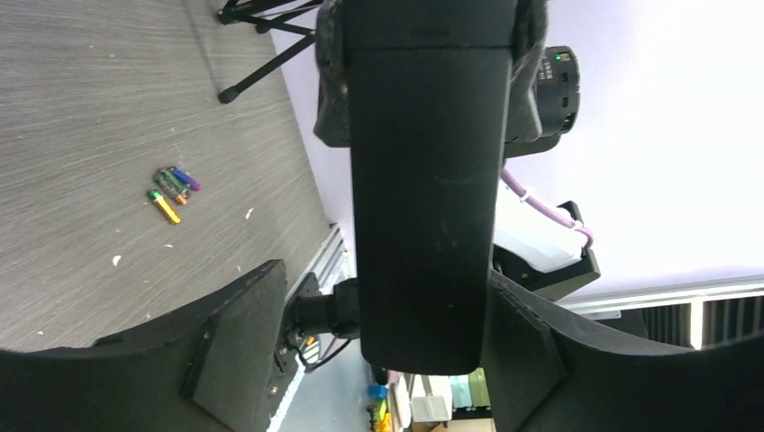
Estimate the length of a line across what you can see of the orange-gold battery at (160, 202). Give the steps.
Physical size ≈ 4.3 cm
Opposite edges: (151, 191), (177, 223)
Size in the image = sqrt((177 - 151)^2 + (223 - 191)^2) = 41 px
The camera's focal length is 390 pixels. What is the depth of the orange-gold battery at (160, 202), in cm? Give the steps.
Depth = focal length * physical size / size in the image = 390 * 4.3 / 41 = 40.9 cm
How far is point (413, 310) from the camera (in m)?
0.111
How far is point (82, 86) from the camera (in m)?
0.347
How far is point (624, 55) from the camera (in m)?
0.710
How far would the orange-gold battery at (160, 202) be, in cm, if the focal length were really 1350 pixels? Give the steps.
Depth = focal length * physical size / size in the image = 1350 * 4.3 / 41 = 141.6 cm
